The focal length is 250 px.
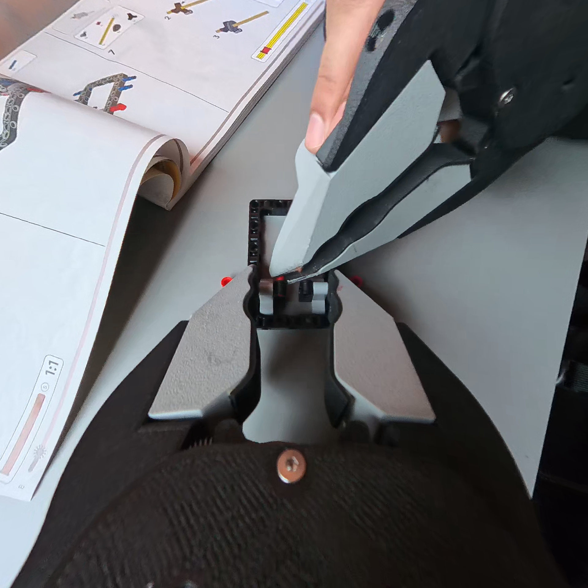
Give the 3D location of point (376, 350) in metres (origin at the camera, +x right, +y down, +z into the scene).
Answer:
(0.027, 0.018, 0.081)

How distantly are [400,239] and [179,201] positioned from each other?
0.16 metres

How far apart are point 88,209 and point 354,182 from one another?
137 millimetres

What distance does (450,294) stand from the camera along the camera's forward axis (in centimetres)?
16.2

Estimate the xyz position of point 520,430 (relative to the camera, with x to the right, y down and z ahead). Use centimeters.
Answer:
(12.9, 7.8, 14.1)

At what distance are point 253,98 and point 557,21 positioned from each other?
7.35 inches

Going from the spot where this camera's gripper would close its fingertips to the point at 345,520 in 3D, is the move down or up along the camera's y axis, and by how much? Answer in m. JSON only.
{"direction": "down", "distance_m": 0.054}

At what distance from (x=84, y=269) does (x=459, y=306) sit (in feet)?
0.73

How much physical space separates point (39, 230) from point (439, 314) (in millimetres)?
236

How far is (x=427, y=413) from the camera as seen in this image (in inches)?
2.49

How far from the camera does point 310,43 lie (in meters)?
0.23

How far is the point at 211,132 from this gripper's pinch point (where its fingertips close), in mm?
128

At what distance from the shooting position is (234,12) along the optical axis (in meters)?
0.23

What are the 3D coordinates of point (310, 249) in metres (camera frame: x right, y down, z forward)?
(0.008, -0.021, 0.116)

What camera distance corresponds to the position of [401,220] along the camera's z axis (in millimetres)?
119

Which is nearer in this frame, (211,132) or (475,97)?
(475,97)

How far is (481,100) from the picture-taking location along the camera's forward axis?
8.8 centimetres

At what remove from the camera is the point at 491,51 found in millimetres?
71

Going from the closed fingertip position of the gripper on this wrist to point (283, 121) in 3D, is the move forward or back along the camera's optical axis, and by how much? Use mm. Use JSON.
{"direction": "forward", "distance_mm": 48}

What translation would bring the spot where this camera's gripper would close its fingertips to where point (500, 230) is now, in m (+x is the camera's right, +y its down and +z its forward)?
(0.149, -0.030, 0.025)

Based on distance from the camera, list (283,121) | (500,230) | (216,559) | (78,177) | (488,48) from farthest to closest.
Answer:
(283,121), (500,230), (78,177), (488,48), (216,559)

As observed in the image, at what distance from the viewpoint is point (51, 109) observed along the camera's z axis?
0.14m

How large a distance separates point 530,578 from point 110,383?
0.17 meters

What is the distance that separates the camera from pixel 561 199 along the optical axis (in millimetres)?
186

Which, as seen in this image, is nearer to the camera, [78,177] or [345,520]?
[345,520]

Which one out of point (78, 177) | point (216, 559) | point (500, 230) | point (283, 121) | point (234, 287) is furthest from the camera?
point (283, 121)

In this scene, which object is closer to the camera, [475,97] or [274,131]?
[475,97]
